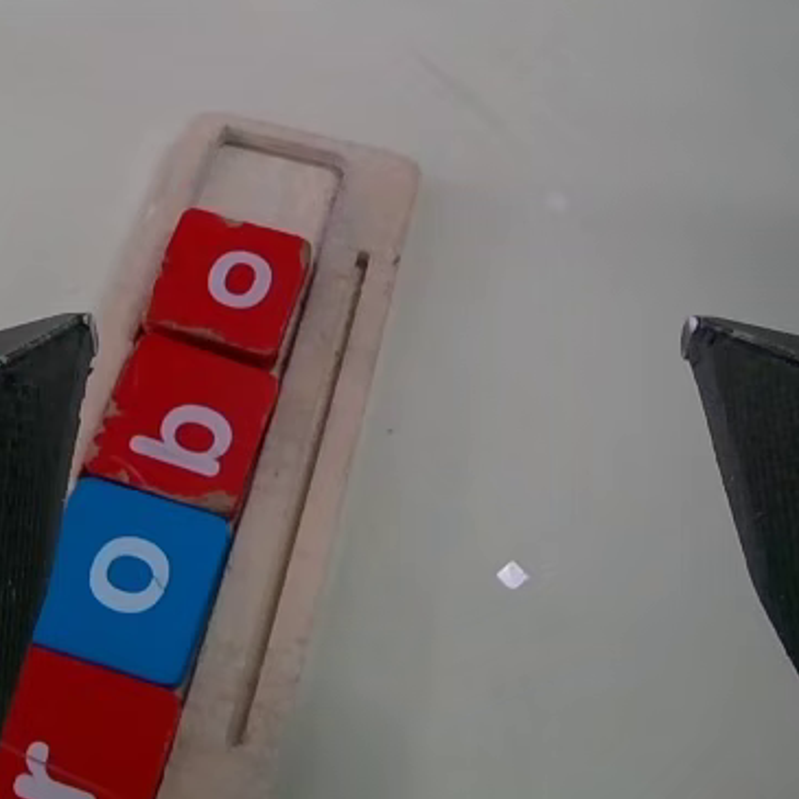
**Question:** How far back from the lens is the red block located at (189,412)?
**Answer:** 6.7 in

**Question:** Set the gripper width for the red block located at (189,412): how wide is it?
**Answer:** 1.2 in

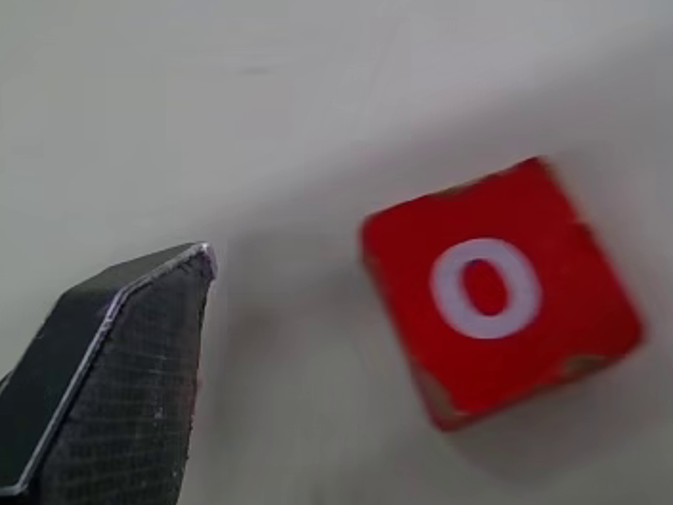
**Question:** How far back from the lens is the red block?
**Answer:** 3.9 in

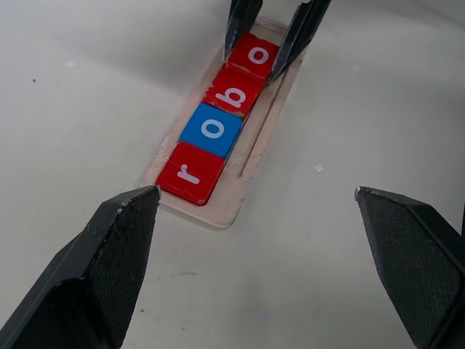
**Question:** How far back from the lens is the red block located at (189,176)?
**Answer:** 6.4 in

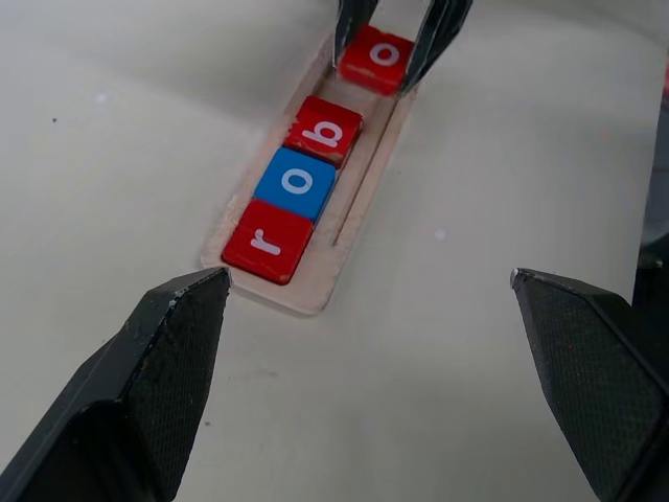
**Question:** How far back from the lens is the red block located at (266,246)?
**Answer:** 6.8 in

